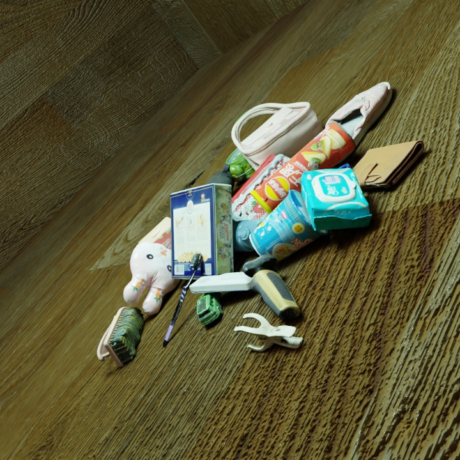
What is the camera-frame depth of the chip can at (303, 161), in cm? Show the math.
Edges: (261, 207), (347, 133)
Physical size parallel to the image plane ≈ 22.3 cm
Apparent size = √((347 − 261)² + (207 − 133)²) = 113 px
Focal length ≈ 590 px
Depth = focal length × physical size / apparent size = 590 × 22.3 / 113 = 116.4 cm
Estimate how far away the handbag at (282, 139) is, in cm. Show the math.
Edges: (238, 150), (311, 106)
Physical size parallel to the image plane ≈ 20.7 cm
Apparent size = √((311 − 238)² + (150 − 106)²) = 85 px
Depth = focal length × physical size / apparent size = 590 × 20.7 / 85 = 143.7 cm
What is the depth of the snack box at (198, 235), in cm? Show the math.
Edges: (201, 185), (203, 276)
Physical size parallel to the image plane ≈ 18.1 cm
Apparent size = √((203 − 201)² + (276 − 185)²) = 91 px
Depth = focal length × physical size / apparent size = 590 × 18.1 / 91 = 117.4 cm
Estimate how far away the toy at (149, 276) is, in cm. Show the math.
Edges: (150, 242), (150, 315)
Physical size parallel to the image plane ≈ 15.5 cm
Apparent size = 315 − 242 = 73 px
Depth = focal length × physical size / apparent size = 590 × 15.5 / 73 = 125.3 cm
